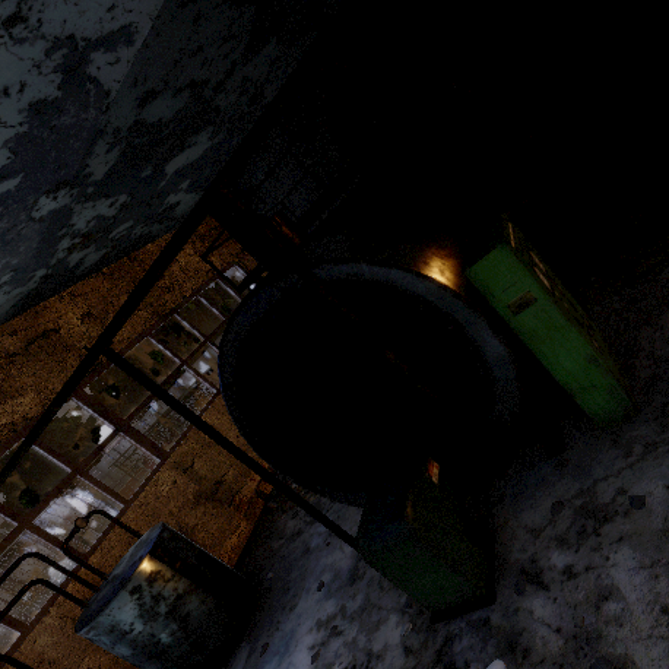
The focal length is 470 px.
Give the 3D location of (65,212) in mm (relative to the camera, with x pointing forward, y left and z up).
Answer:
(8933, 4574, 2035)

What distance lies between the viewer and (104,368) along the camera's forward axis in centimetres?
1151

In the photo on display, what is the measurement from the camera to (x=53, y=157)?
732 cm

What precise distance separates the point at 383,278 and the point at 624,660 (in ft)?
12.3

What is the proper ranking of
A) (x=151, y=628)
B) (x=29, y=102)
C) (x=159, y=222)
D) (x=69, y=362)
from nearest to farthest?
(x=29, y=102) < (x=151, y=628) < (x=69, y=362) < (x=159, y=222)

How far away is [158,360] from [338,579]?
28340 millimetres

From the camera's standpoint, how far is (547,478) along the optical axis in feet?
16.3

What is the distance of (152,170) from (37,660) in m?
9.16

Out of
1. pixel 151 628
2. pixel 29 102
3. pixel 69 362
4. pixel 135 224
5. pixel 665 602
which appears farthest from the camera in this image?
pixel 135 224

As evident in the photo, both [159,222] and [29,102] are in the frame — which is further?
[159,222]

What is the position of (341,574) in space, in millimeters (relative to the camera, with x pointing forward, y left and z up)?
(6809, -120, -3668)

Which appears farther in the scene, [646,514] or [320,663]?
[320,663]

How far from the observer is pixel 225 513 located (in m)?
11.1

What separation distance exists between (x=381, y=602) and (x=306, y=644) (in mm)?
1474

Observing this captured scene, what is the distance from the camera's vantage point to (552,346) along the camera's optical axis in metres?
4.52

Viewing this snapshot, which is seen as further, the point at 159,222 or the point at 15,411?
the point at 159,222

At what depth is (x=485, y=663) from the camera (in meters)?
3.87

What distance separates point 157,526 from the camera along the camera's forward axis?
864 cm

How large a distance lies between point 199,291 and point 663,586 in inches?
557

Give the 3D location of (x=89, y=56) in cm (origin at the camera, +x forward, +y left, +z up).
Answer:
(628, 284, 325)

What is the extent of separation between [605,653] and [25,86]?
7.89m

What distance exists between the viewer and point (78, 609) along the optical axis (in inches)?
325

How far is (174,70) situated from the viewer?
817 centimetres
